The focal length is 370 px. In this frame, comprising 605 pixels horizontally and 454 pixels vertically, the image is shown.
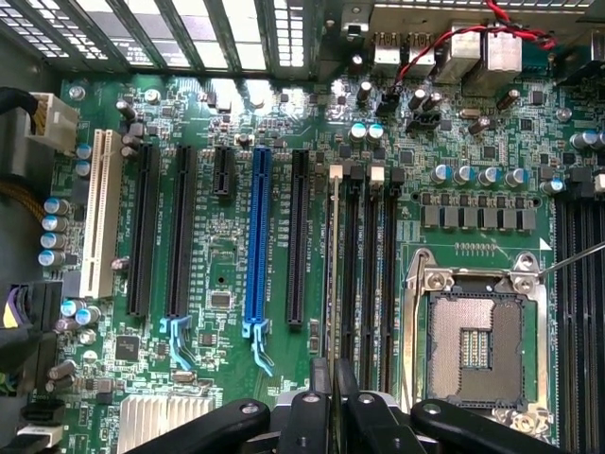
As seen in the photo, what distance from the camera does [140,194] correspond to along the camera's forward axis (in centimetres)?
19.7

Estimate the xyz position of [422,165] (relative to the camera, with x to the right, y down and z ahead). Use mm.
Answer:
(66, -36, 203)

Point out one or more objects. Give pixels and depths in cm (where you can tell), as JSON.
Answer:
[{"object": "ram", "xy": [332, 274]}, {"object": "empty CPU socket", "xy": [475, 345], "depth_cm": 19.4}]

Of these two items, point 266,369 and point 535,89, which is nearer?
point 266,369

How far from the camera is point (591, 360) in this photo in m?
0.193

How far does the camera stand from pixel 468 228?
0.200 meters

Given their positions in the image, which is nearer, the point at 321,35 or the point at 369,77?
the point at 321,35

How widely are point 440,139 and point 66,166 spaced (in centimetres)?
20.6

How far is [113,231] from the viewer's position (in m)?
0.195

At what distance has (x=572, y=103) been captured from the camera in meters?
0.207

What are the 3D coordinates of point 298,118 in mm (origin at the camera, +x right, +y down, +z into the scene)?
(-2, -62, 206)

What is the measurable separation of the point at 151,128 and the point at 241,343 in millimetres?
127

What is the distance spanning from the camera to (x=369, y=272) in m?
0.198

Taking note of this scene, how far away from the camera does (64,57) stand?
192 mm

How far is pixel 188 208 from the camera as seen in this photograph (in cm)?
19.9

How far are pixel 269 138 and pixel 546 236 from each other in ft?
0.525

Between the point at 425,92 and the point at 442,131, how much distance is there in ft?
0.080
